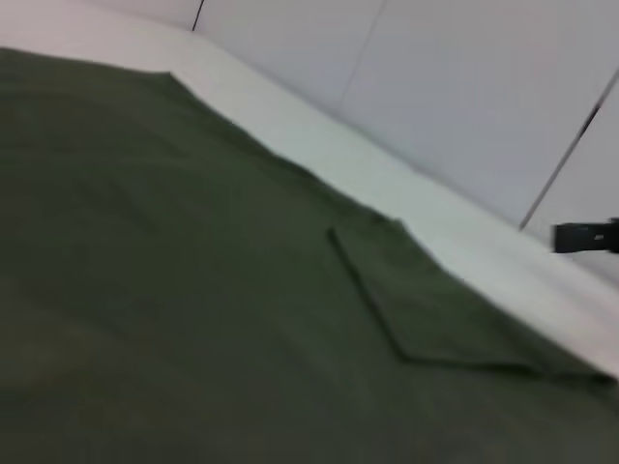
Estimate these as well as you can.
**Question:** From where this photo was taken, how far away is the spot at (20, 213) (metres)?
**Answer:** 0.370 m

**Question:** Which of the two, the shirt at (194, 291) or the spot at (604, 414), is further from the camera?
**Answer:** the spot at (604, 414)

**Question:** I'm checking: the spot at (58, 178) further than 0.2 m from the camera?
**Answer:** yes

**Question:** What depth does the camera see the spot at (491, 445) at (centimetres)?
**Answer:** 35.4 cm

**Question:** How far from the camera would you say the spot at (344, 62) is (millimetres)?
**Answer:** 1048 mm

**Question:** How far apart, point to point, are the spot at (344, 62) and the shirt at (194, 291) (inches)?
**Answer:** 30.5 in

